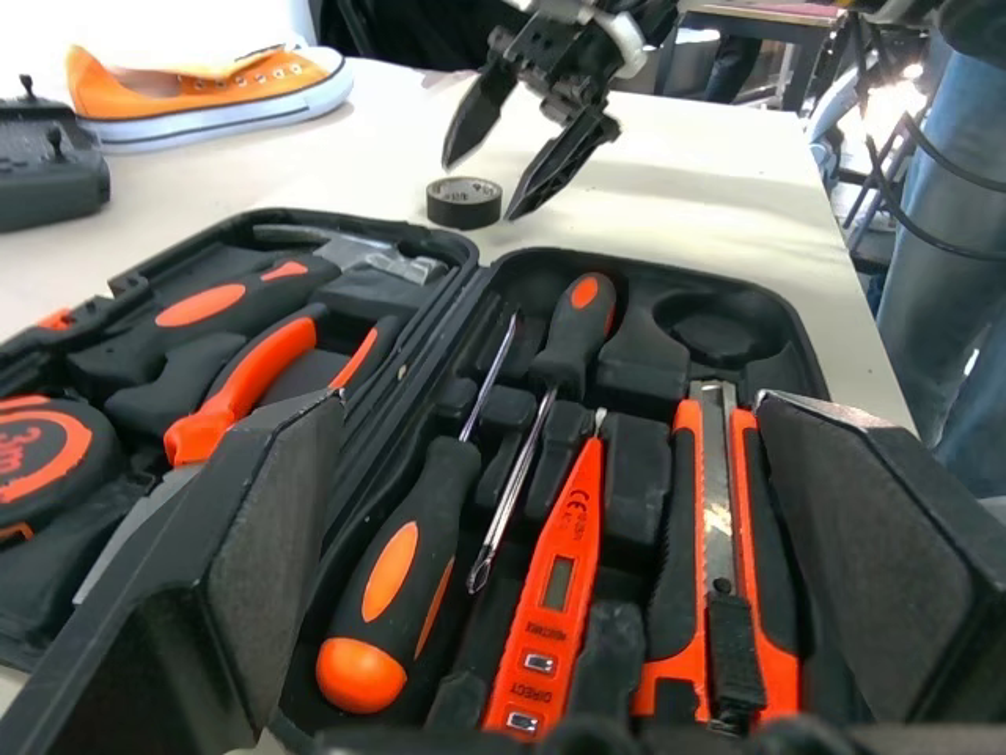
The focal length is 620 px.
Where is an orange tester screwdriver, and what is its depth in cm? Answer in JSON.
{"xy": [546, 629], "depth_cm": 15.2}
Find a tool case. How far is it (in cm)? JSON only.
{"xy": [190, 651], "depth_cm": 6.0}
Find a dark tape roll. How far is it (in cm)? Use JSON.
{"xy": [459, 203], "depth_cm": 39.2}
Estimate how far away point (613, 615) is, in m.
0.155
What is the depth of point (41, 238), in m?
0.379
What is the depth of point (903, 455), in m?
0.073
